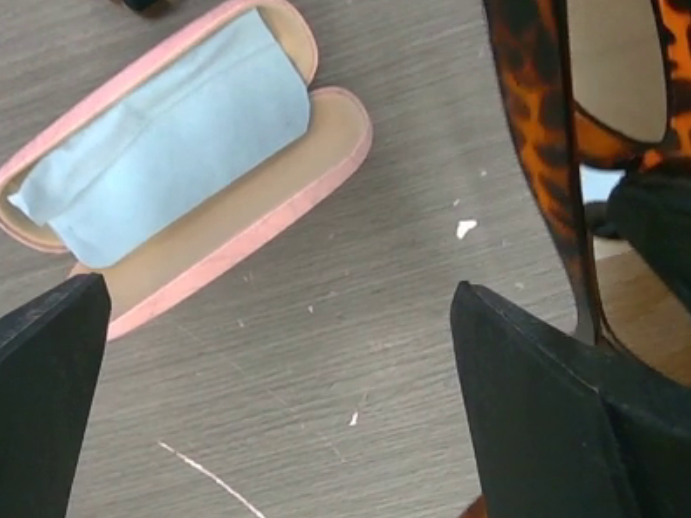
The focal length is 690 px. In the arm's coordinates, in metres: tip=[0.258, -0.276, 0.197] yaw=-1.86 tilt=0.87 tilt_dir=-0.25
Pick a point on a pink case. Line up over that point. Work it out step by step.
Pink case: at (218, 234)
Spot straight below the gripper: (299, 247)
Gap right in the picture ≈ -0.033 m
Gap up in the picture ≈ 0.008 m
Picture right, in the arm's axes = (cos(yaw), sin(yaw)) = (cos(-1.86), sin(-1.86)) = (-0.285, -0.958)
Picture up, in the arm's axes = (-sin(yaw), cos(yaw)) = (0.958, -0.285)
Move = gap right × picture right + gap up × picture up = -0.033 × (-0.285, -0.958) + 0.008 × (0.958, -0.285) = (0.017, 0.029) m
Goal = tip + move = (0.258, -0.276) + (0.017, 0.029) = (0.275, -0.247) m
Distance to move = √(0.017² + 0.029²) = 0.034 m
Lined up before the move (within 0.02 m)? 0.034 ≥ 0.02, so no
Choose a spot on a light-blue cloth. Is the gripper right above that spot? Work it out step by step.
Light-blue cloth: at (225, 107)
Spot straight below the gripper: (299, 247)
Gap right in the picture ≈ -0.034 m
Gap up in the picture ≈ 0.065 m
Picture right, in the arm's axes = (cos(yaw), sin(yaw)) = (cos(-1.86), sin(-1.86)) = (-0.285, -0.958)
Picture up, in the arm's axes = (-sin(yaw), cos(yaw)) = (0.958, -0.285)
Move = gap right × picture right + gap up × picture up = -0.034 × (-0.285, -0.958) + 0.065 × (0.958, -0.285) = (0.072, 0.014) m
Goal = tip + move = (0.258, -0.276) + (0.072, 0.014) = (0.330, -0.262) m
Distance to move = √(0.072² + 0.014²) = 0.073 m
Lined up (within 0.02 m)? 0.073 ≥ 0.02, so no
